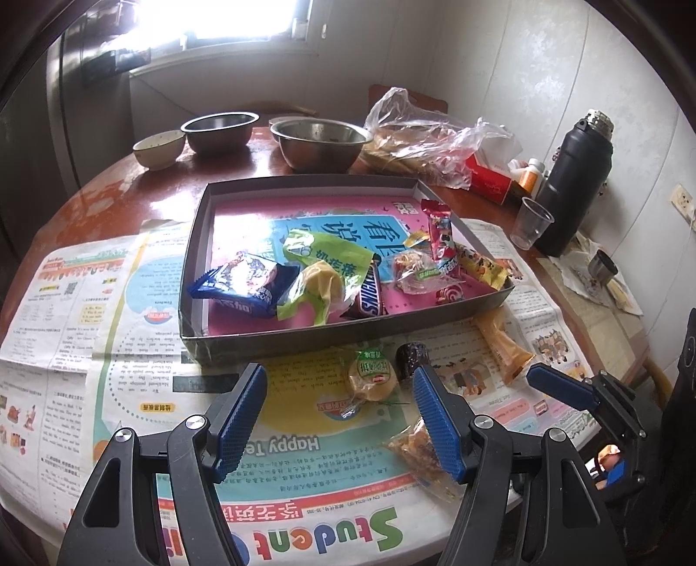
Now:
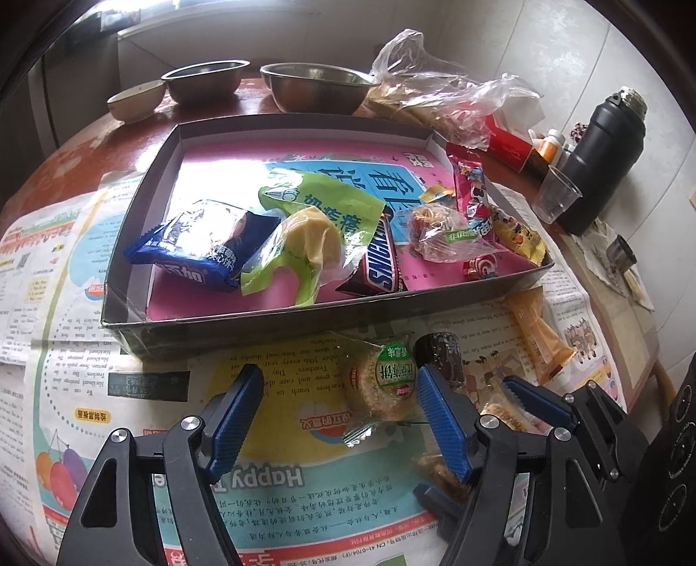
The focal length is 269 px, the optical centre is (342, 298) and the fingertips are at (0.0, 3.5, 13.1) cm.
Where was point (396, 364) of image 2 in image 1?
[372, 362]
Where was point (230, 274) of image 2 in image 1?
[269, 306]
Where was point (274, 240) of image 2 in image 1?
[298, 284]
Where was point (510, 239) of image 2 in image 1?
[474, 271]
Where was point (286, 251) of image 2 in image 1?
[306, 292]
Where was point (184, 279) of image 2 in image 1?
[233, 309]
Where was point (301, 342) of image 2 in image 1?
[317, 353]
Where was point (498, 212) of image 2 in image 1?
[465, 251]
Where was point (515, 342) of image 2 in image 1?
[482, 352]
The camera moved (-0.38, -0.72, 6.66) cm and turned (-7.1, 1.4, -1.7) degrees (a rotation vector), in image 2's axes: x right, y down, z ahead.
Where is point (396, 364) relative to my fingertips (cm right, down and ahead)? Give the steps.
In image 1: (372, 362)
Lens distortion: small
Corrected for the turn = (372, 362) rotated by (7.1, -1.4, 1.7) degrees = (363, 328)
Parallax in y = 328 − 364 = -36 px
Pixels from centre = 328 − 298 = 30 px
Depth = (focal length × move down − pixels from centre × move ahead) / parallax = (269 × (-0.72) − 30 × 6.66) / (-36) = (-193.68 − 199.8) / (-36) = -393.48 / (-36) = 10.9 cm
Right of the camera = (x − centre x) × depth / focal length = (396 − 342) × 10.9 / 269 = 2.2 cm
Down from the camera = (y − centre y) × depth / focal length = (364 − 298) × 10.9 / 269 = 2.7 cm
Offset = (right, down, depth) − fingertips = (2.2, 2.7, 10.9) − (0.0, 3.5, 13.1) = (2.2, -0.8, -2.2) cm
Would closing now pinch that exact spot? maybe
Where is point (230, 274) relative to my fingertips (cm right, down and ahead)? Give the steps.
In image 1: (269, 306)
Lens distortion: too large to triangulate
Depth by eye ≈ 11.7 cm
Right of the camera ≈ -5.2 cm
Down from the camera ≈ -1.1 cm
Offset = (right, down, depth) − fingertips = (-5.2, -1.1, 11.7) − (0.0, 3.5, 13.1) = (-5.2, -4.6, -1.4) cm
Would closing now pinch that exact spot? no
